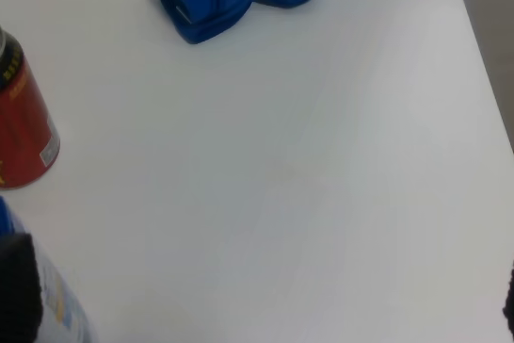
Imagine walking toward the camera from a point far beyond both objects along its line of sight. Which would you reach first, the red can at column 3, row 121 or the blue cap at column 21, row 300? the red can
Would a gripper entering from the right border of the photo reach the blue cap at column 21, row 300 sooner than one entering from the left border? no
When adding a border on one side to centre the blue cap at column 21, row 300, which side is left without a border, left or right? right
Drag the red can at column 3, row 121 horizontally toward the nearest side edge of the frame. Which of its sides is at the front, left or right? left
